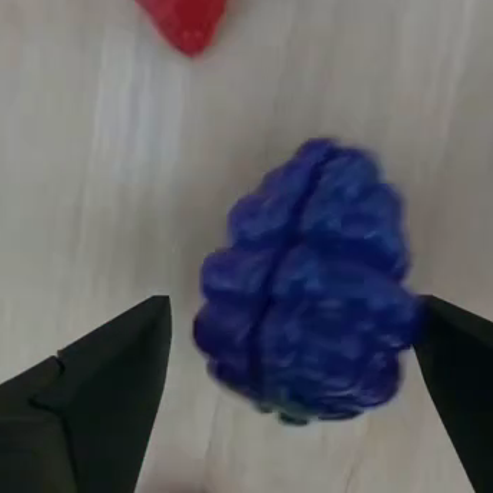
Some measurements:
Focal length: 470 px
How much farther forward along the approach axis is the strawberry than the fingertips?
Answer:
11 mm more.
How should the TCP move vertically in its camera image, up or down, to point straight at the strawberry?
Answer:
Direction: up.
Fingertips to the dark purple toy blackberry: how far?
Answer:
20 mm from the fingertips.
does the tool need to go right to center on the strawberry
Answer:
No.
